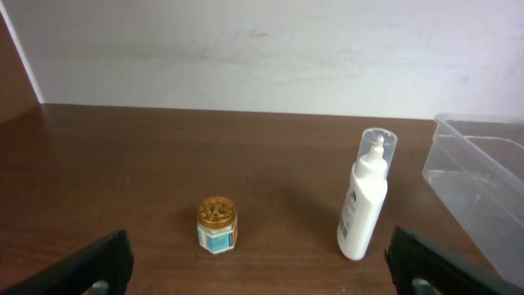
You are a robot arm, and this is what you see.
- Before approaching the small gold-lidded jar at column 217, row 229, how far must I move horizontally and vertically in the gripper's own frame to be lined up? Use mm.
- 46 millimetres to the left / 118 millimetres down
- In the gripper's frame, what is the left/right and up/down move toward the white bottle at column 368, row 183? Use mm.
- 95 millimetres to the right / 61 millimetres down
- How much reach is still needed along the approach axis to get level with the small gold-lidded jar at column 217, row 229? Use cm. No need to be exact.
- 13 centimetres
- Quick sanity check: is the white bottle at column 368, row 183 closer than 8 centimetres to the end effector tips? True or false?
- False
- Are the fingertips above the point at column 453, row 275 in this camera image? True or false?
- True
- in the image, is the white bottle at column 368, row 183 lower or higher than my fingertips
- Higher
